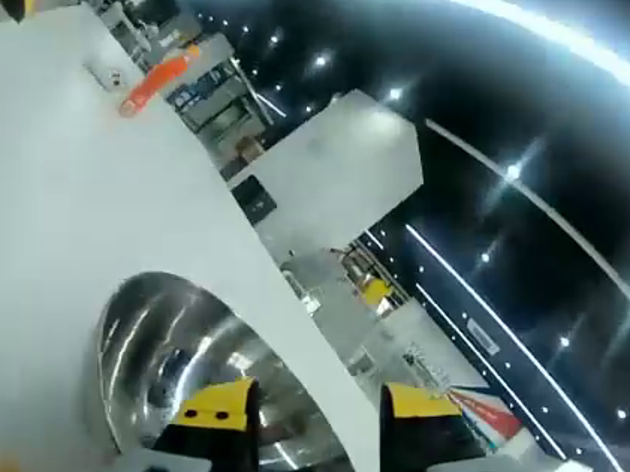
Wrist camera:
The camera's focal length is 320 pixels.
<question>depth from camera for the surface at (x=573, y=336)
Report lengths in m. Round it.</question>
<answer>Roughly 3.00 m.</answer>
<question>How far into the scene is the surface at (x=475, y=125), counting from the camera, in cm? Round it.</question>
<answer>Roughly 270 cm.</answer>
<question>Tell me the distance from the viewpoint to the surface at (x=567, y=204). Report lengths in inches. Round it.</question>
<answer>Roughly 87 in.</answer>
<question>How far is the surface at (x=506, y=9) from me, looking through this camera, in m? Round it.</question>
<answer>Roughly 1.32 m.</answer>
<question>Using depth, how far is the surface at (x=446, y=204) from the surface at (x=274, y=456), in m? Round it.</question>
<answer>Roughly 4.43 m.</answer>
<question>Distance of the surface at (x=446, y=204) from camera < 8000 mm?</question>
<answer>Yes.</answer>
